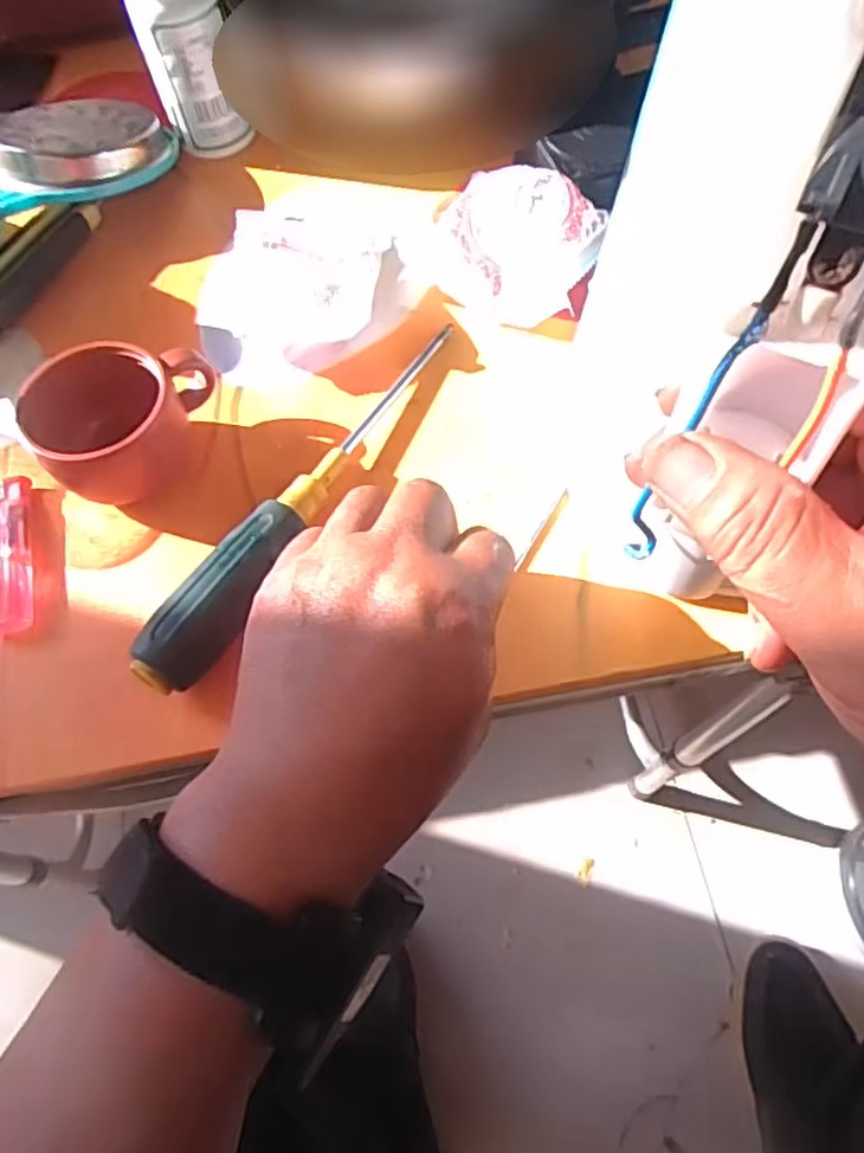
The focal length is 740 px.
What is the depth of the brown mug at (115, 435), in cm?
33.9
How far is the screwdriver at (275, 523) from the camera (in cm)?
33.2
